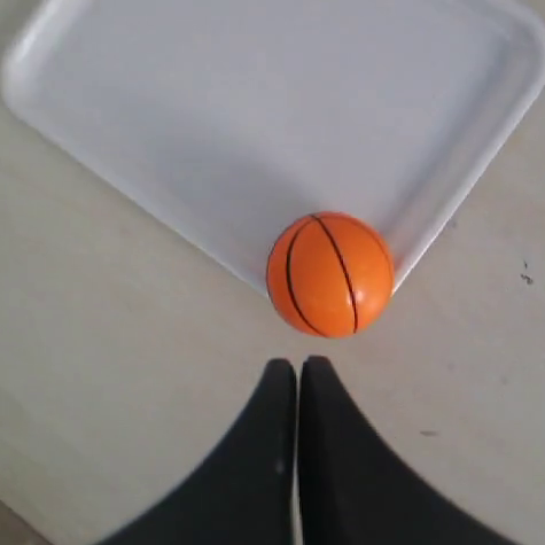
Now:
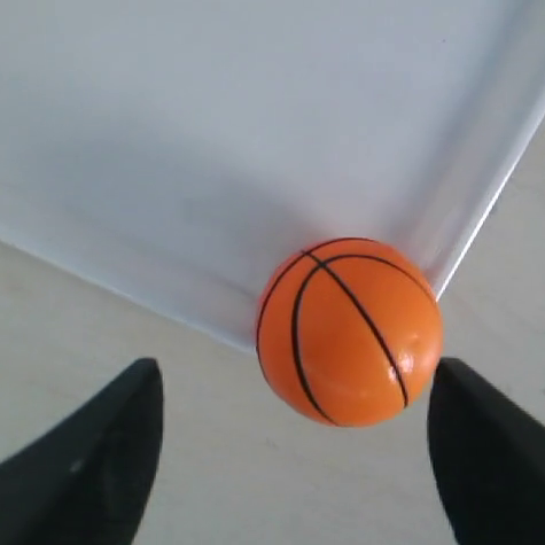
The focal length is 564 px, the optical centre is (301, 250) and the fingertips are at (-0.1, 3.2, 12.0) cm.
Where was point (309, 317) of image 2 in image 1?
[301, 247]
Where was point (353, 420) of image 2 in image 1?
[321, 328]
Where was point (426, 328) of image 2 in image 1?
[378, 278]
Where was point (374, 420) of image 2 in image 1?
[335, 333]
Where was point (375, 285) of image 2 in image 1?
[350, 238]
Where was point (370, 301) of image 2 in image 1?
[343, 245]
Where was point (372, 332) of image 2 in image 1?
[340, 265]
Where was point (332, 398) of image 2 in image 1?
[308, 306]
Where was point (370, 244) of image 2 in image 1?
[354, 218]
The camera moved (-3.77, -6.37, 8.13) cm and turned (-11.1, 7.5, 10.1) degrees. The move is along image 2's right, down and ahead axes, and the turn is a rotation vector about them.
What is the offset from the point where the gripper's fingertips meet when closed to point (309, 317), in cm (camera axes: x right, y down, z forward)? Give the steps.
In image 1: (301, 247)
Lens distortion: small
Without the rotation = (301, 247) rotated by (11.1, -7.5, -10.1) degrees = (216, 143)
Parallax in y = 143 − 317 = -174 px
Pixels from centre = 143 − 250 = -107 px
Depth = (focal length × move down − pixels from centre × move ahead) ÷ parallax = (564 × (-6.37) − (-107) × 8.13) ÷ (-174) = (-3592.68 − (-869.91)) ÷ (-174) = -2722.77 ÷ (-174) = 15.6 cm
Right of the camera = (x − centre x) × depth ÷ focal length = (309 − 301) × 15.6 ÷ 564 = 0.2 cm
Down from the camera = (y − centre y) × depth ÷ focal length = (317 − 250) × 15.6 ÷ 564 = 1.9 cm
Offset = (right, down, depth) − fingertips = (0.2, 1.9, 15.6) − (-0.1, 3.2, 12.0) = (0.3, -1.3, 3.6) cm
Between the fingers? no
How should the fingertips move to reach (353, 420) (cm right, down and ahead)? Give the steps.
In image 1: (321, 328)
Lens distortion: small
Without the rotation = (321, 328) rotated by (11.1, -7.5, -10.1) degrees = (251, 221)
Parallax in y = 221 − 420 = -199 px
Pixels from centre = 221 − 250 = -29 px
Depth = (focal length × move down − pixels from centre × move ahead) ÷ parallax = (564 × (-6.37) − (-29) × 8.13) ÷ (-199) = (-3592.68 − (-235.77)) ÷ (-199) = -3356.91 ÷ (-199) = 16.9 cm
Right of the camera = (x − centre x) × depth ÷ focal length = (353 − 301) × 16.9 ÷ 564 = 1.6 cm
Down from the camera = (y − centre y) × depth ÷ focal length = (420 − 250) × 16.9 ÷ 564 = 5.1 cm
Offset = (right, down, depth) − fingertips = (1.6, 5.1, 16.9) − (-0.1, 3.2, 12.0) = (1.7, 1.9, 4.9) cm
Between the fingers? no
